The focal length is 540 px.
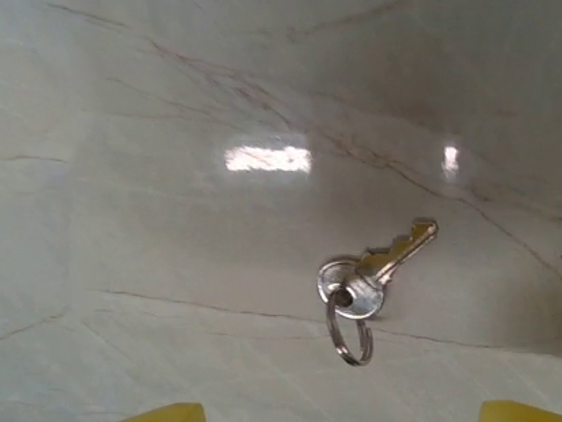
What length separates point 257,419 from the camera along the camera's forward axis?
0.145 m

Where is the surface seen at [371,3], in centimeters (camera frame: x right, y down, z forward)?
(1.3, -3.0, 7.6)

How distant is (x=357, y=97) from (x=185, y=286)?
0.214 ft

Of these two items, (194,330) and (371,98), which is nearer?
(371,98)

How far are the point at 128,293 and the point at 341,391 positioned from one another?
0.058m

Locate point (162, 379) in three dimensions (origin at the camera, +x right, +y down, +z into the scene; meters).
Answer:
(-0.033, 0.048, 0.153)

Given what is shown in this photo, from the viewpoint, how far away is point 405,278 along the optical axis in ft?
0.325

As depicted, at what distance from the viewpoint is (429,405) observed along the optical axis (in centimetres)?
11.5

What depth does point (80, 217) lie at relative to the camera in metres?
0.128

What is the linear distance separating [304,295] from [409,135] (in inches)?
1.72

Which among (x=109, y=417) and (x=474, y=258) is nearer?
(x=474, y=258)

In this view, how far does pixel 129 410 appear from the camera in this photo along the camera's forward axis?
0.170 m

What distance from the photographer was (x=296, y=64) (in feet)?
0.282

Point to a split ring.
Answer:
[352,338]

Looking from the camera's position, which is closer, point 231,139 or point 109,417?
point 231,139

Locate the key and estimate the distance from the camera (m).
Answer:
[382, 269], 0.099 m

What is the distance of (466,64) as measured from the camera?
0.075 metres

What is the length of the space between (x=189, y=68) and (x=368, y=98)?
3.2cm

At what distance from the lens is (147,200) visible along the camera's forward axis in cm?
11.6
